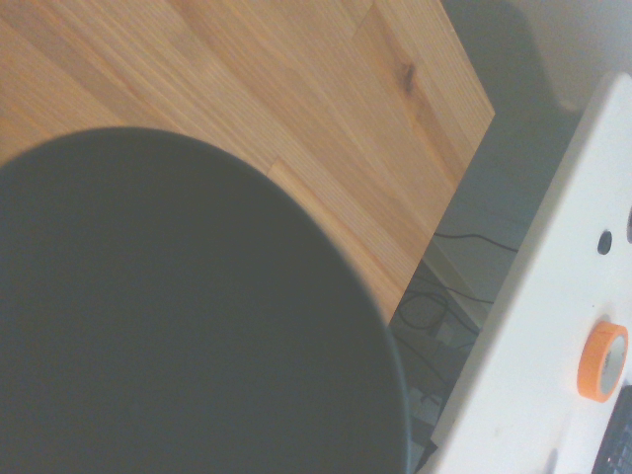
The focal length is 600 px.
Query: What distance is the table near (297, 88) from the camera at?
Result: 360mm
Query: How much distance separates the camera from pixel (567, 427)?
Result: 751mm
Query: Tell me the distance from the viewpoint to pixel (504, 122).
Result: 1006mm
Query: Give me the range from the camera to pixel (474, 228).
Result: 1379mm
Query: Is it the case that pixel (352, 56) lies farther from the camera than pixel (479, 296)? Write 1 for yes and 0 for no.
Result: 0
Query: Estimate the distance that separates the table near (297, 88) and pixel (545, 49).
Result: 602mm
